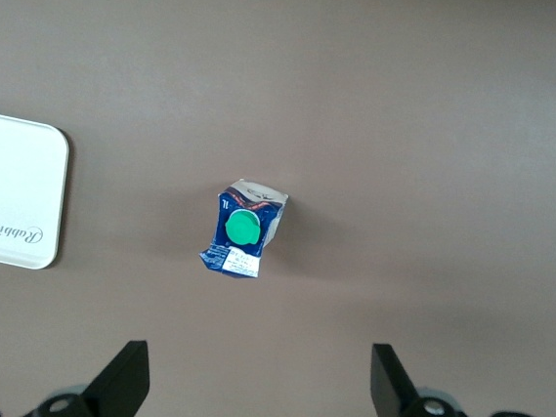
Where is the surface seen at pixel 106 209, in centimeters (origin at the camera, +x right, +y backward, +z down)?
(-25.8, -57.6, 0.2)

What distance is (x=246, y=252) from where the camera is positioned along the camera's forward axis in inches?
14.59

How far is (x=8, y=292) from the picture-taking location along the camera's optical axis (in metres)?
0.60

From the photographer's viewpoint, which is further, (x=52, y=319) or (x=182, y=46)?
(x=52, y=319)

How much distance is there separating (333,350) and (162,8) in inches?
22.11

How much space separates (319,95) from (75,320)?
51.3 centimetres

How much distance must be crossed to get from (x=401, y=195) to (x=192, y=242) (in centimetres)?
31.7

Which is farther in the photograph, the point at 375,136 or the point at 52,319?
the point at 52,319

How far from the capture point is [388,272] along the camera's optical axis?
56.3cm

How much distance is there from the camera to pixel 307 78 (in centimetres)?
53.5

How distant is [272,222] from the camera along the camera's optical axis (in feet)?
1.24

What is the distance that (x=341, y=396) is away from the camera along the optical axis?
59.2 cm

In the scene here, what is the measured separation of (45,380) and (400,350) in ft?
1.89

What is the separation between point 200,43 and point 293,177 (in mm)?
229

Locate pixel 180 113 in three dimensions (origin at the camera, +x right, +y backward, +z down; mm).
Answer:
(-141, -552, -137)

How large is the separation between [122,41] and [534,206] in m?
0.64

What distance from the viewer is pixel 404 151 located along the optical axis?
53.9 cm

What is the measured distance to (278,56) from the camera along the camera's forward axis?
0.53 m

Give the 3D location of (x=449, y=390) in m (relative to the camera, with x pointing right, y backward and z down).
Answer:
(0.272, -0.580, 0.287)

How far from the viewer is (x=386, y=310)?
1.870ft

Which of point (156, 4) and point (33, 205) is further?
point (33, 205)
